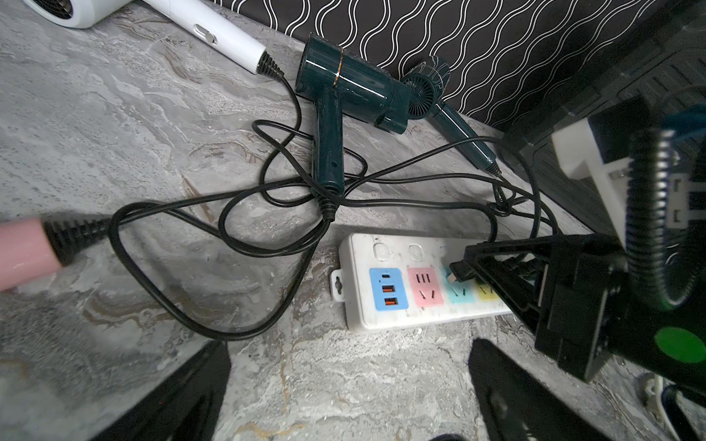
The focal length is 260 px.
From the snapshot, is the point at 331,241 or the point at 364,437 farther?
the point at 331,241

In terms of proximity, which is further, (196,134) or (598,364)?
(196,134)

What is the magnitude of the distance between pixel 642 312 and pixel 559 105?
0.39 metres

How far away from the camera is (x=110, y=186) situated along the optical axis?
0.19 meters

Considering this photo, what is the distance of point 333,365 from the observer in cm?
20.7

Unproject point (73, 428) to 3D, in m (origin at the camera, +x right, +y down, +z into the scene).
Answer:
(-0.147, 0.102, 0.138)

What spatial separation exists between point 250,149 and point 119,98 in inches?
4.52

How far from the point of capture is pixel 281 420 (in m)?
0.18

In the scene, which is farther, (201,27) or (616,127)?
(201,27)

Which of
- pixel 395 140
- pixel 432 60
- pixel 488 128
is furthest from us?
pixel 488 128

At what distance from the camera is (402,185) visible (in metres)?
0.34

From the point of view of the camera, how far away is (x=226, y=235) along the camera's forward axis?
0.20m

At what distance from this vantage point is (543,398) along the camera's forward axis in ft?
0.23

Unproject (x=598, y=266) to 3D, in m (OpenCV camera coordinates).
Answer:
(0.139, 0.024, 0.147)

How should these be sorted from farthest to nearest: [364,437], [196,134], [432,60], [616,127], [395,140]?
[432,60] > [395,140] > [196,134] > [364,437] > [616,127]

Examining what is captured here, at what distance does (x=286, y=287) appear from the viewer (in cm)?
21.7

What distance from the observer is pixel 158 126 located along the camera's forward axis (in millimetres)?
228

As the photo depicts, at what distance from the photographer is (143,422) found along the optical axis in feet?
0.20

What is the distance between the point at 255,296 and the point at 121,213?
4.12 inches

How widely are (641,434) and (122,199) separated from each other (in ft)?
1.97

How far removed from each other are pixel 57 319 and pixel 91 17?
0.25 m

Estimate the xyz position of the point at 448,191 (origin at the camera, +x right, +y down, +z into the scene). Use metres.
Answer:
(0.142, -0.042, 0.379)

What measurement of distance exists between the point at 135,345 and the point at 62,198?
0.11 meters
